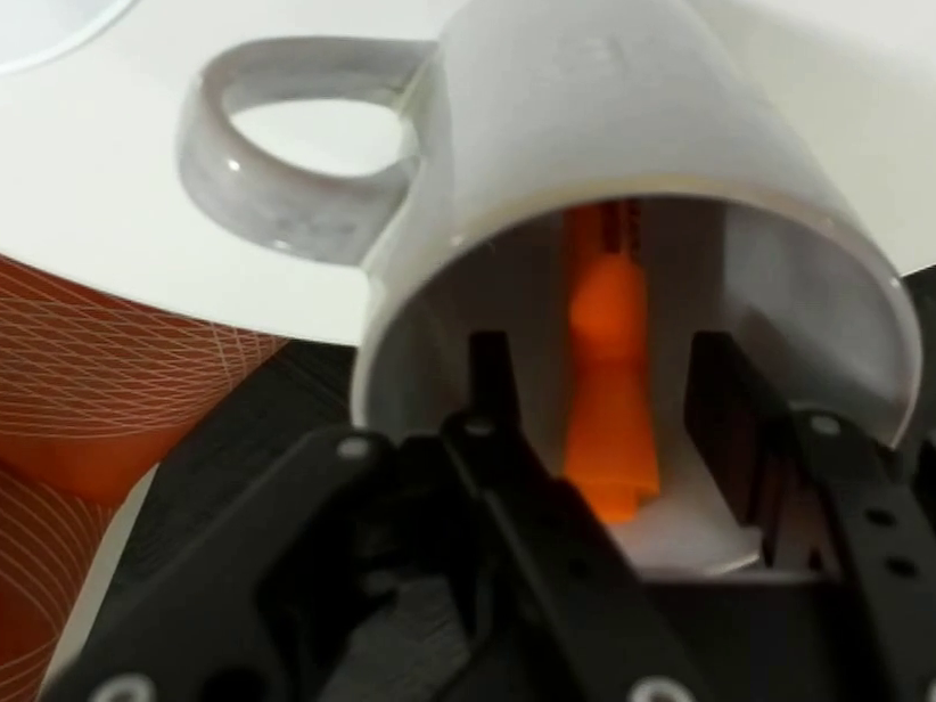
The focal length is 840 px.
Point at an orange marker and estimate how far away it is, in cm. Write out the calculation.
Location: (612, 422)
Endpoints: (569, 365), (649, 360)
Span in the image = √((649 - 569)² + (365 - 360)²) = 80 px
Actual span ≈ 1.6 cm
Depth = focal length × actual span / span in the image = 840 × 1.6 / 80 = 16.8 cm
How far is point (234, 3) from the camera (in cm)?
21.3
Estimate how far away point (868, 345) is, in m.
0.136
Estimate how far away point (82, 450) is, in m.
0.723
